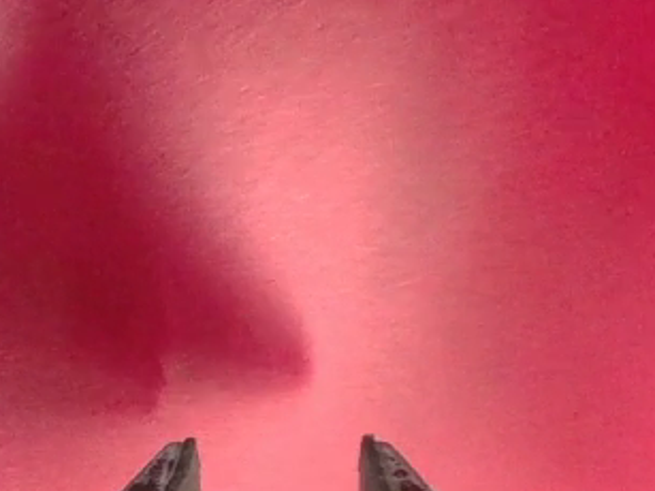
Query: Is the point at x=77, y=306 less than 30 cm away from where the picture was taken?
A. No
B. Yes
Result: B. Yes
